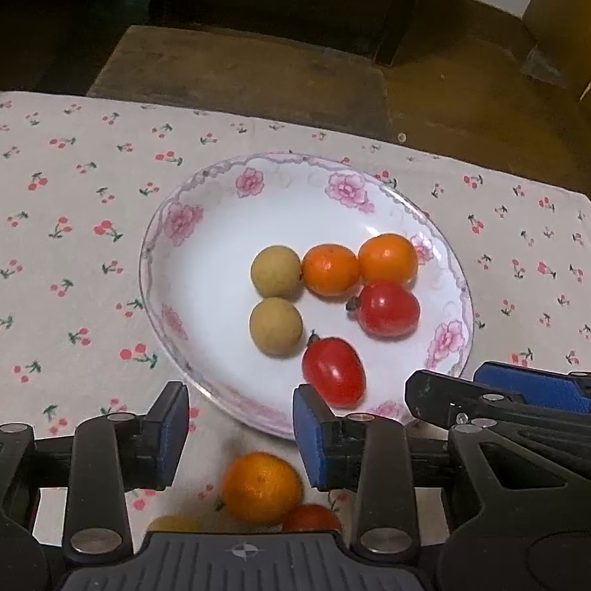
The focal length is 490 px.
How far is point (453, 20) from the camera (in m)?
1.177
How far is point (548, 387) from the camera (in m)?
0.159
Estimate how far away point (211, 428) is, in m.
0.233
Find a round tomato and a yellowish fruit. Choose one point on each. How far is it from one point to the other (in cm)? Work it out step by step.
Round tomato: at (331, 364), depth ≈ 22.7 cm
Yellowish fruit: at (276, 326), depth ≈ 24.1 cm
Difference across the image ≈ 3.0 cm
Depth difference = 24.1 − 22.7 = 1.4 cm
Distance = √(difference across the image² + depth difference²) = √(3.0² + 1.4²) = 3.3 cm
